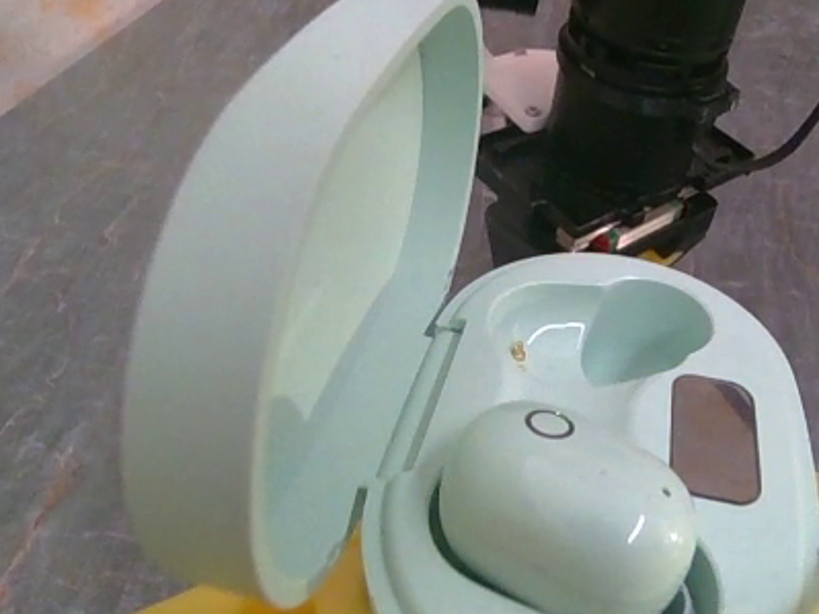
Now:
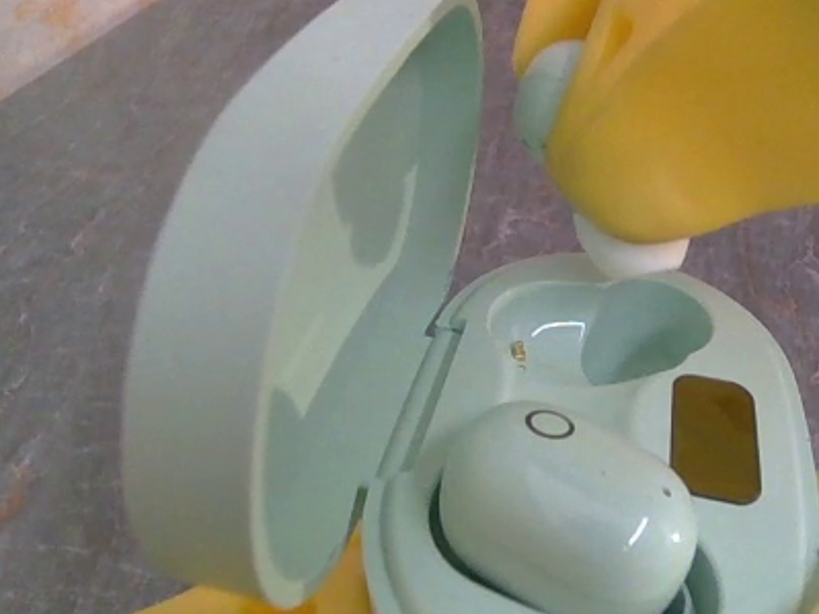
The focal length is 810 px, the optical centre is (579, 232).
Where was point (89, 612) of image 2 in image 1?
[137, 598]
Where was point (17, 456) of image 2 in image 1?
[60, 445]
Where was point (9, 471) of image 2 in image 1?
[53, 459]
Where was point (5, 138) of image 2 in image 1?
[36, 131]
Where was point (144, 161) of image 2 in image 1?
[173, 148]
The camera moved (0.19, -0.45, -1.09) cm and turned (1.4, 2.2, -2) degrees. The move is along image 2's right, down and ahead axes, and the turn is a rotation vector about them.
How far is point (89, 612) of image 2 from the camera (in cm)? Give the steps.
Same point in image 1: (137, 598)
Lens distortion: small
Without the rotation = (137, 598) rotated by (-1.4, -2.2, 2) degrees = (77, 614)
Shift in x = 77 - 89 = -12 px
Pixels from centre = 77 - 579 = -502 px
Depth = (focal length · move right - pixels from centre · move ahead) / shift = (810 · 0.19 - (-502) · (-1.09)) / (-12) = (153.9 - 547.18) / (-12) = -393.28 / (-12) = 32.8 cm
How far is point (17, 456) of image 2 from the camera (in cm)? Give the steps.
Same point in image 1: (60, 445)
Lens distortion: small
Without the rotation = (60, 445) rotated by (-1.4, -2.2, 2) degrees = (4, 453)
Shift in x = 4 - 17 = -13 px
Pixels from centre = 4 - 579 = -575 px
Depth = (focal length · move right - pixels from centre · move ahead) / shift = (810 · 0.19 - (-575) · (-1.09)) / (-13) = (153.9 - 626.75) / (-13) = -472.85 / (-13) = 36.4 cm
